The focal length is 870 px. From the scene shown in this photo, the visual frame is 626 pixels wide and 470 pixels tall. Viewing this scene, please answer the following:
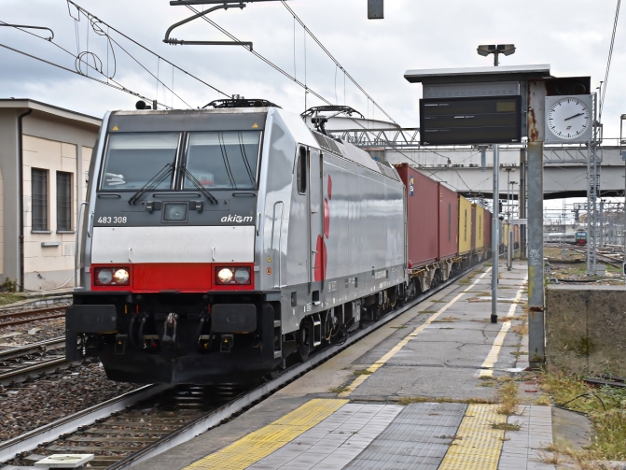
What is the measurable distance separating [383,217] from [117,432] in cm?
934

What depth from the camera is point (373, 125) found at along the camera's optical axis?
124 feet

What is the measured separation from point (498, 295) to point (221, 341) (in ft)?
52.3

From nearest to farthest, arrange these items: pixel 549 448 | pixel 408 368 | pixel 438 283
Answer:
pixel 549 448 → pixel 408 368 → pixel 438 283

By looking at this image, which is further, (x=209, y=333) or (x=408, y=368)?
(x=408, y=368)

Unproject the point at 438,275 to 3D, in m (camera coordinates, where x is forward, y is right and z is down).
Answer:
(28.35, 4.11, 1.31)

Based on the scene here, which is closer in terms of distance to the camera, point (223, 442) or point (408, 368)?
point (223, 442)

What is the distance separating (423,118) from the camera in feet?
37.8

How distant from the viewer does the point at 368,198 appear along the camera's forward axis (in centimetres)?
1481

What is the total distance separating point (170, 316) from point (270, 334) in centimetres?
104

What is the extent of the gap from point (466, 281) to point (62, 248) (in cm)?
1402

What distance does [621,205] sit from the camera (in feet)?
238

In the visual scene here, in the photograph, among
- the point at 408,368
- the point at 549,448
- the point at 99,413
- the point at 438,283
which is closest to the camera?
the point at 549,448

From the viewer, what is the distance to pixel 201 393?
9992 mm

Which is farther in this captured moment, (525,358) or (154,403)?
(525,358)

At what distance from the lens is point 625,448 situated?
22.4 feet

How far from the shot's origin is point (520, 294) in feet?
78.7

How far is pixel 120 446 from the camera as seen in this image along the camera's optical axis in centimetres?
748

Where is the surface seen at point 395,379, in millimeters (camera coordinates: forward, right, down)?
(9847, 931, 1639)

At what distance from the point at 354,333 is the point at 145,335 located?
6834 millimetres

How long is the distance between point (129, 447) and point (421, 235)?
1588cm

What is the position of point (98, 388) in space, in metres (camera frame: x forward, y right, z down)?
(10.36, -2.55, 1.82)

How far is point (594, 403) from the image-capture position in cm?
852
